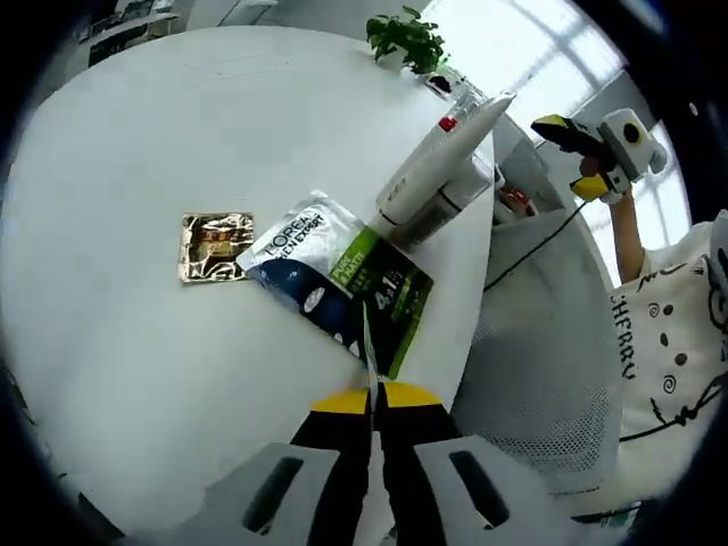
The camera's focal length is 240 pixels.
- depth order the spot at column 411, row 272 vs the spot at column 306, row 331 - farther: The spot at column 411, row 272
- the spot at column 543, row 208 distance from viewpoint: 174 centimeters
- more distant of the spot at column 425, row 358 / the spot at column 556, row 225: The spot at column 556, row 225
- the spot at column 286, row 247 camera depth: 19 centimeters
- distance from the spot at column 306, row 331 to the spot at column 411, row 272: 12 centimeters
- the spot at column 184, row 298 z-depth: 13 centimeters
